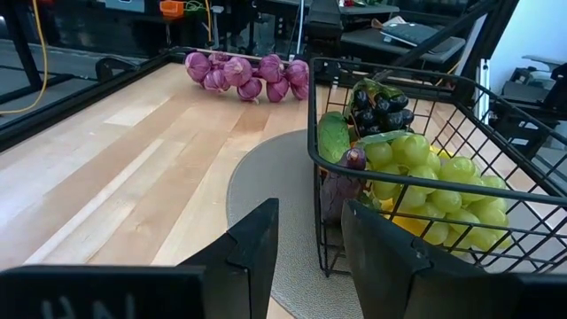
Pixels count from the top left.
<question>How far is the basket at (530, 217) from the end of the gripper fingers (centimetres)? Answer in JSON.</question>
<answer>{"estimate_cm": 37.4}</answer>
